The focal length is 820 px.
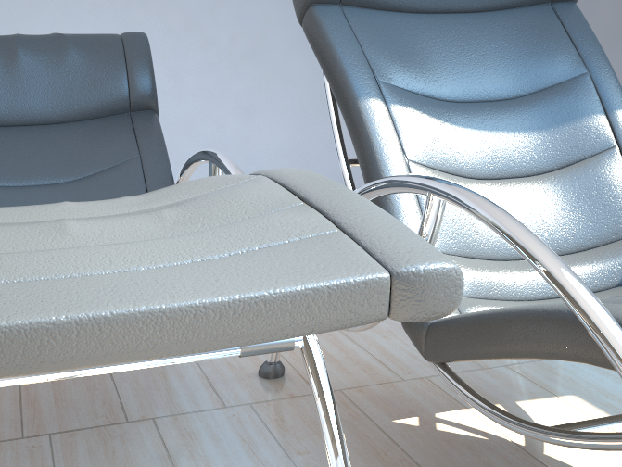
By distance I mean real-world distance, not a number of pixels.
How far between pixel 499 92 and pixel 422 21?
0.80 feet

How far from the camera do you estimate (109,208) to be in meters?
1.04

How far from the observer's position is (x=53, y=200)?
1.98 metres

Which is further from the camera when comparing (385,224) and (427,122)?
(427,122)

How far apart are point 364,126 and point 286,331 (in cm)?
108

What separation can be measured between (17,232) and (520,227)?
2.11ft

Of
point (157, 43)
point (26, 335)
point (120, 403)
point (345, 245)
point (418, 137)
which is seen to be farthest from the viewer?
point (157, 43)

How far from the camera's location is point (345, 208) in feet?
2.83

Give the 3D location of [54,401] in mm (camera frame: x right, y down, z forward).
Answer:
(-674, 442, 2116)

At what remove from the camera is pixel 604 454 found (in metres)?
1.83

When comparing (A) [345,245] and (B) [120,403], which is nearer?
(A) [345,245]

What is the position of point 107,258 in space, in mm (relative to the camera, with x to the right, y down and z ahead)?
(-189, 24, 756)

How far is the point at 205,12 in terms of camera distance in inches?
163

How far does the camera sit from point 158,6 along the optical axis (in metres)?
4.06

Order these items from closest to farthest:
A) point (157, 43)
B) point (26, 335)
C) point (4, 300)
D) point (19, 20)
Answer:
point (26, 335) → point (4, 300) → point (19, 20) → point (157, 43)

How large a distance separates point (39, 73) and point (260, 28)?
2.18 m

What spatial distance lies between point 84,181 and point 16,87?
0.39 metres

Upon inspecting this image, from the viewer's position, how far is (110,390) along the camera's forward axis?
2.19 metres

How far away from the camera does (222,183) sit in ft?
3.56

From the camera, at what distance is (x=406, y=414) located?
2.03m

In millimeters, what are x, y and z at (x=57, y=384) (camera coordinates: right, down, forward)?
(-699, 419, 2227)

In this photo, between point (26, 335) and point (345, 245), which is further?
point (345, 245)

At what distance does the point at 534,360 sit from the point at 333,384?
600mm
